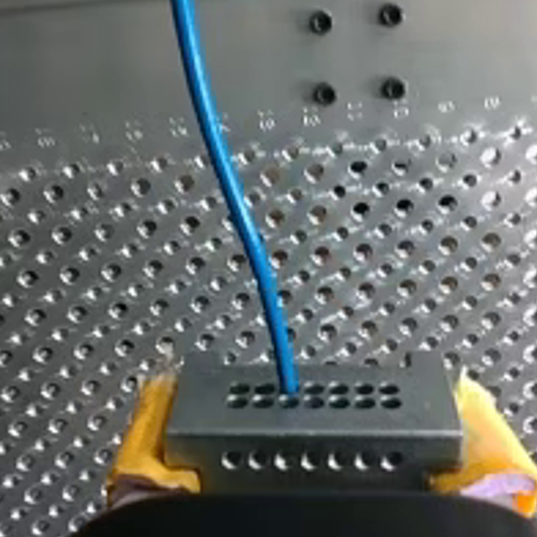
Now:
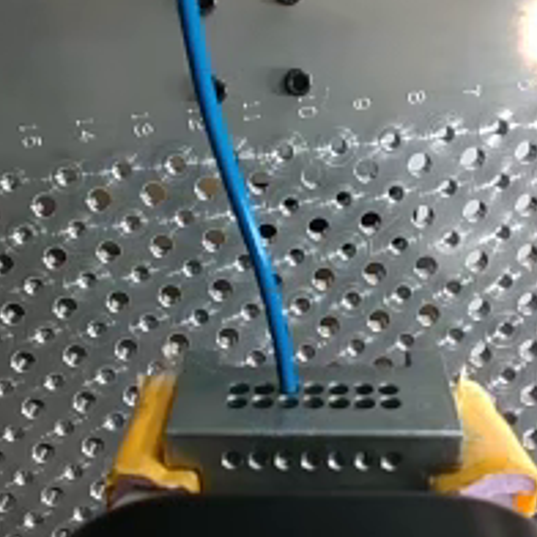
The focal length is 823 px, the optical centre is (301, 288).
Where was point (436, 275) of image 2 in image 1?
[500, 248]
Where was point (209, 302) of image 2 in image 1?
[312, 265]
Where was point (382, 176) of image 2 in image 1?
[459, 166]
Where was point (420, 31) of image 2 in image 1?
[497, 49]
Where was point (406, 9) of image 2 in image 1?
[487, 31]
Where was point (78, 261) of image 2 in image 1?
[209, 228]
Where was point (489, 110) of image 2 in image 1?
out of view
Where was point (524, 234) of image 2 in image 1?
out of view
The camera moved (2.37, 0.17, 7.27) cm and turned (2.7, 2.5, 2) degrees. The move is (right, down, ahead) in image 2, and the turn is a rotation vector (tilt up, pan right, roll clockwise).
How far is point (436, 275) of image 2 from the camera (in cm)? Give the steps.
Match in image 1: (500, 248)
Lens distortion: small
With the camera's turn undone = (500, 248) rotated by (-2.7, -2.5, -2) degrees = (461, 281)
Parallax in x = 461 - 436 = 25 px
Pixels from centre = 461 - 301 = 160 px
Depth = (focal length * move right - pixels from centre * move ahead) / parallax = (823 * 2.37 - 160 * 7.27) / 25 = (1950.51 - 1163.2) / 25 = 787.31 / 25 = 31.5 cm
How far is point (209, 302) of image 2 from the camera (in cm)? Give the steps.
Match in image 1: (312, 265)
Lens distortion: small
With the camera's turn undone = (312, 265) rotated by (-2.7, -2.5, -2) degrees = (276, 304)
Parallax in x = 276 - 209 = 67 px
Pixels from centre = 276 - 301 = -25 px
Depth = (focal length * move right - pixels from centre * move ahead) / parallax = (823 * 2.37 - (-25) * 7.27) / 67 = (1950.51 - (-181.75)) / 67 = 2132.26 / 67 = 31.8 cm
